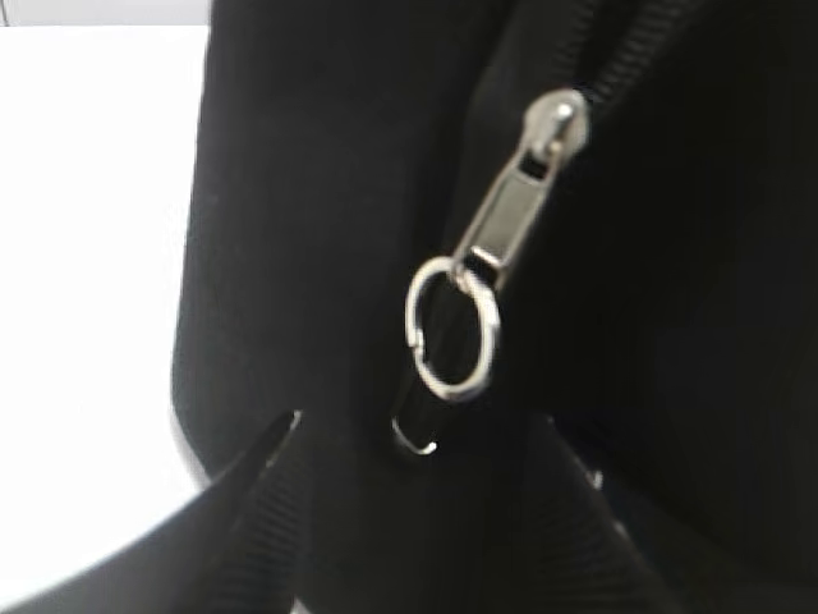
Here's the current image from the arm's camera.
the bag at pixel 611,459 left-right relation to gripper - Right.
